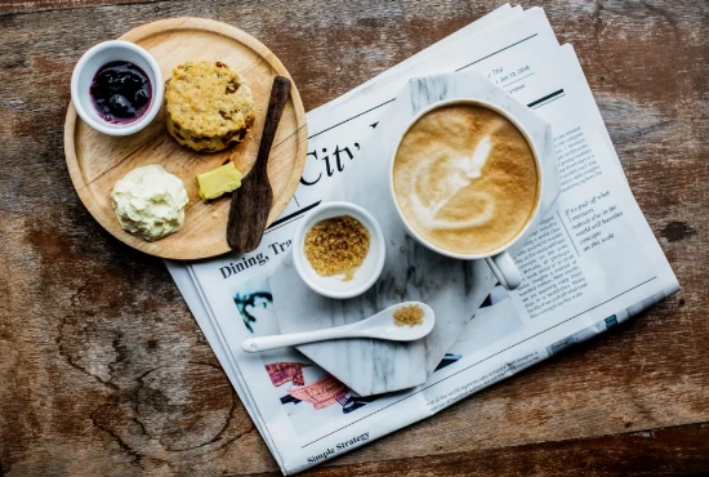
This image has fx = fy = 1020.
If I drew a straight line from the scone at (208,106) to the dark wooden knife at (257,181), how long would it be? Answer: Just about 5.8 centimeters.
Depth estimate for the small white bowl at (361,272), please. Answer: About 67.4 centimeters from the camera.
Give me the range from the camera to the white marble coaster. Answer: About 69.2 centimeters.
